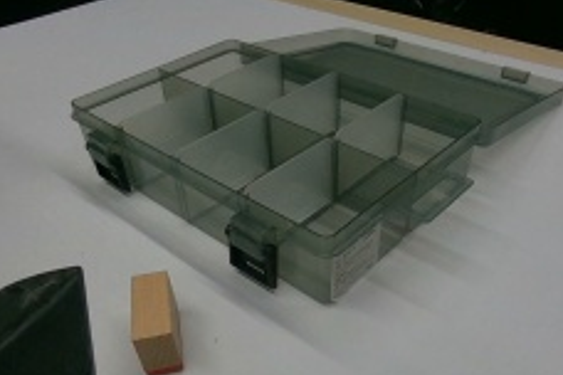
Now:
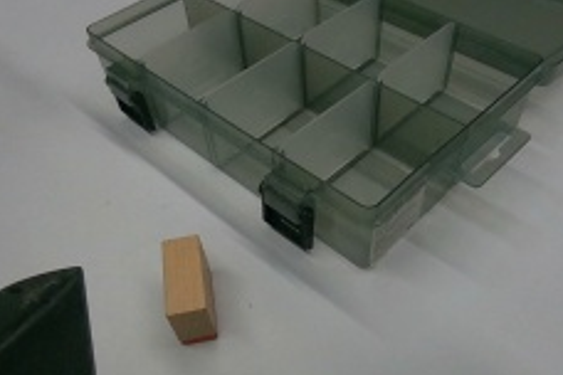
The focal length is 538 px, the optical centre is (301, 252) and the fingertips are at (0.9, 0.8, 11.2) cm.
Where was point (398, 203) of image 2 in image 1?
[355, 237]
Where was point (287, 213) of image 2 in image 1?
[252, 251]
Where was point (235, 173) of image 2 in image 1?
[205, 226]
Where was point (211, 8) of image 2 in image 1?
[185, 86]
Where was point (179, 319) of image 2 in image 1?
[144, 345]
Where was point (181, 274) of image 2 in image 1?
[149, 303]
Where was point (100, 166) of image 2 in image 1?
[76, 222]
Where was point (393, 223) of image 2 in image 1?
[352, 258]
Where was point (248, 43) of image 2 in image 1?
[218, 115]
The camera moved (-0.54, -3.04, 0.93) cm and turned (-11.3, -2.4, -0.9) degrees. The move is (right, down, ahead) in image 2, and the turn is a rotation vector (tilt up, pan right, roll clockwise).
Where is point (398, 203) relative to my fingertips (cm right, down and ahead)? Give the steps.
Same point in image 1: (355, 237)
Lens distortion: small
Corrected for the turn = (355, 237) rotated by (11.3, 2.4, 0.9) degrees = (381, 130)
Disparity in y = 130 - 203 = -73 px
Pixels from centre = 130 - 252 = -122 px
Depth = (focal length * move down - pixels from centre * move ahead) / disparity = (538 * (-3.04) - (-122) * 0.93) / (-73) = (-1635.52 - (-113.46)) / (-73) = -1522.06 / (-73) = 20.9 cm
Right of the camera = (x - centre x) * depth / focal length = (398 - 301) * 20.9 / 538 = 3.8 cm
Down from the camera = (y - centre y) * depth / focal length = (203 - 252) * 20.9 / 538 = -1.9 cm
From the fingertips = (right, down, depth) - fingertips = (3.8, -1.9, 20.9) - (0.9, 0.8, 11.2) = (2.9, -2.7, 9.7) cm
Between the fingers? no
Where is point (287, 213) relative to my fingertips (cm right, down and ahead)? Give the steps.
Same point in image 1: (252, 251)
Lens distortion: small
Corrected for the turn = (252, 251) rotated by (11.3, 2.4, 0.9) degrees = (275, 143)
Disparity in y = 143 - 213 = -70 px
Pixels from centre = 143 - 252 = -109 px
Depth = (focal length * move down - pixels from centre * move ahead) / disparity = (538 * (-3.04) - (-109) * 0.93) / (-70) = (-1635.52 - (-101.37)) / (-70) = -1534.15 / (-70) = 21.9 cm
Right of the camera = (x - centre x) * depth / focal length = (287 - 301) * 21.9 / 538 = -0.6 cm
Down from the camera = (y - centre y) * depth / focal length = (213 - 252) * 21.9 / 538 = -1.6 cm
From the fingertips = (right, down, depth) - fingertips = (-0.6, -1.6, 21.9) - (0.9, 0.8, 11.2) = (-1.5, -2.4, 10.7) cm
Between the fingers? no
